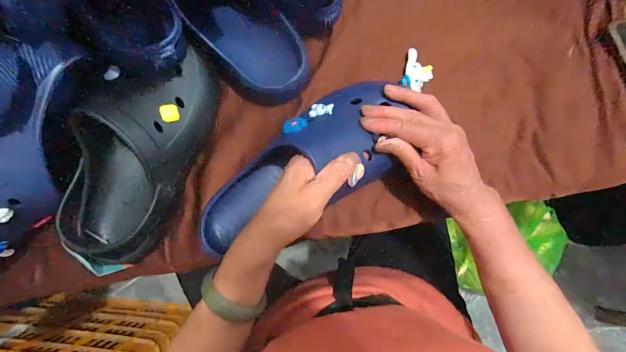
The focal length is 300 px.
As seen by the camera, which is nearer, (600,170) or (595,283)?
(600,170)

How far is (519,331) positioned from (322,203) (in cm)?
22.8

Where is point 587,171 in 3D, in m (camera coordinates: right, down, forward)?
(0.309, -0.005, 0.336)

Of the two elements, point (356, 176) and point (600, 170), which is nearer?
point (356, 176)

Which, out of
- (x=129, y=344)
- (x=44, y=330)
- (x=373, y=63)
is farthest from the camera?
(x=44, y=330)

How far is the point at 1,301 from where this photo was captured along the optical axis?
76.1cm

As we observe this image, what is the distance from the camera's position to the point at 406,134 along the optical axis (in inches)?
11.02

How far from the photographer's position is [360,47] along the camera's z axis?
386 mm

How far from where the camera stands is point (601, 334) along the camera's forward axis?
0.93m

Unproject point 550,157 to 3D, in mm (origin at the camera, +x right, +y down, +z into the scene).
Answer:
(270, -21, 339)

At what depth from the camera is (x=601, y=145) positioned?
337mm

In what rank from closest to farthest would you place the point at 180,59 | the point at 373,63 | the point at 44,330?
the point at 180,59 < the point at 373,63 < the point at 44,330

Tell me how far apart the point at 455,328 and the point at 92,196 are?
1.387 feet

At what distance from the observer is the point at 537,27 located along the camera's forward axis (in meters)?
0.37

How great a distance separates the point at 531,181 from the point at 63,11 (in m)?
0.51

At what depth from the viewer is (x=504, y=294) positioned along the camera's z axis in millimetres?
289

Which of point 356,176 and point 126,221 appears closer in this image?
point 356,176

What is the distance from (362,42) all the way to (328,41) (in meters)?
0.04

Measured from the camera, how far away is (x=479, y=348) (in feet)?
0.73

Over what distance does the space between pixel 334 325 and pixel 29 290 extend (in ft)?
3.30

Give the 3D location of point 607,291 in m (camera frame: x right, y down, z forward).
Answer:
(0.915, 0.360, 0.926)

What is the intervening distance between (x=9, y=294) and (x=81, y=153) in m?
0.80

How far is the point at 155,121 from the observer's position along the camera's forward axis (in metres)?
0.31
